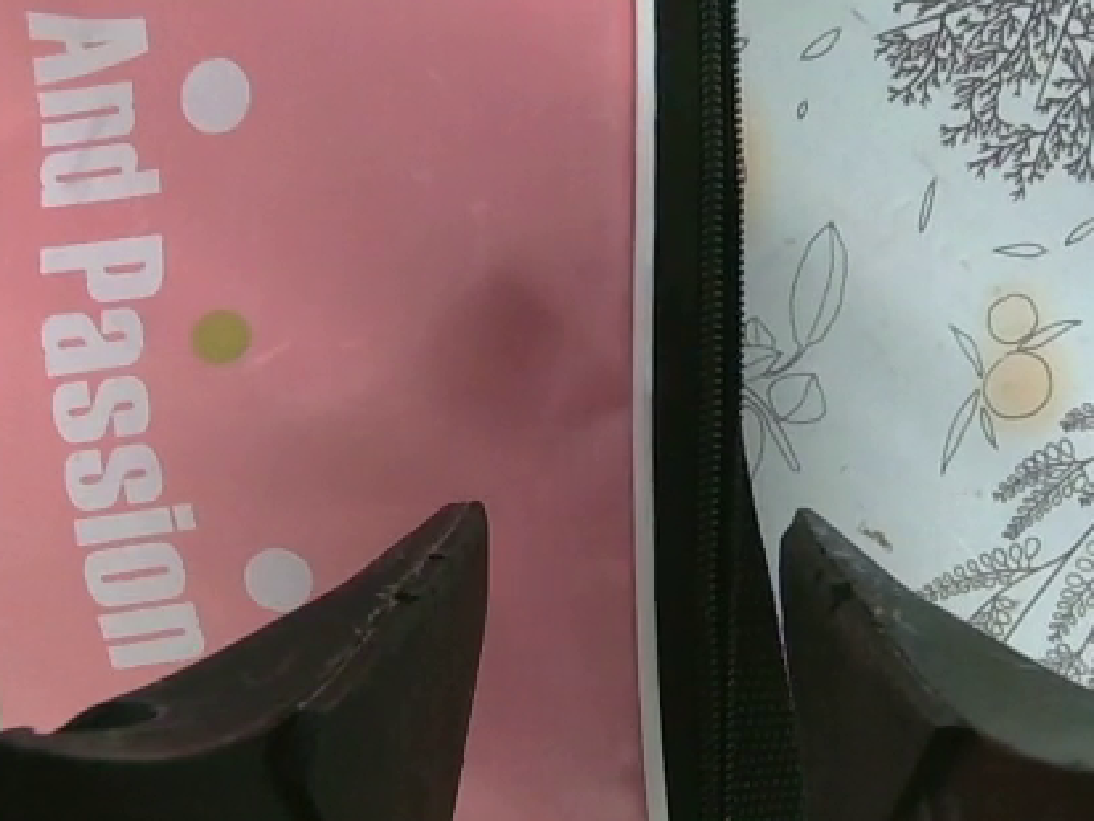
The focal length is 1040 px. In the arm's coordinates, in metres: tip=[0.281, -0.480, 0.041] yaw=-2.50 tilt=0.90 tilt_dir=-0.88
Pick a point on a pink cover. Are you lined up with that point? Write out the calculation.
Pink cover: at (223, 59)
Going straight down, the gripper lands at: (631, 529)
Offset right in the image: about -0.063 m
Offset up in the image: about 0.071 m
Image right, in the arm's axes = (cos(yaw), sin(yaw)) = (cos(-2.50), sin(-2.50)) = (-0.801, -0.598)
Image up, in the arm's axes = (-sin(yaw), cos(yaw)) = (0.598, -0.801)
Move = offset right * image right + offset up * image up = -0.063 * (-0.801, -0.598) + 0.071 * (0.598, -0.801) = (0.093, -0.019) m
Goal = tip + move = (0.281, -0.480) + (0.093, -0.019) = (0.374, -0.499) m
Distance to move = sqrt(0.093^2 + (-0.019)^2) = 0.095 m
Lined up (within 0.02 m)? 0.095 >= 0.02, so no
